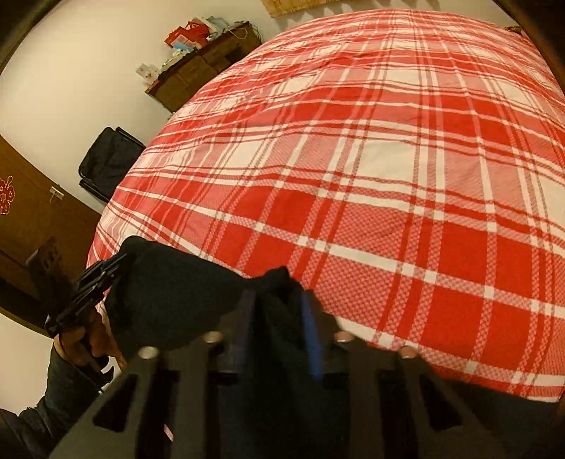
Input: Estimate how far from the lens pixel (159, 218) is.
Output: About 26.7 centimeters.
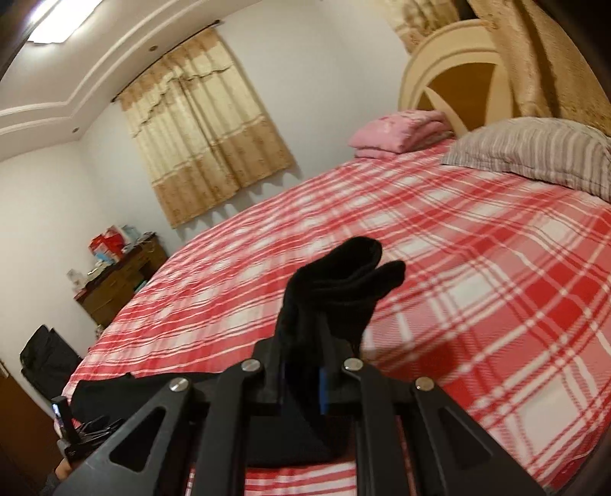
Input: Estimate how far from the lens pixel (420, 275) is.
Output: About 27.3 centimeters.
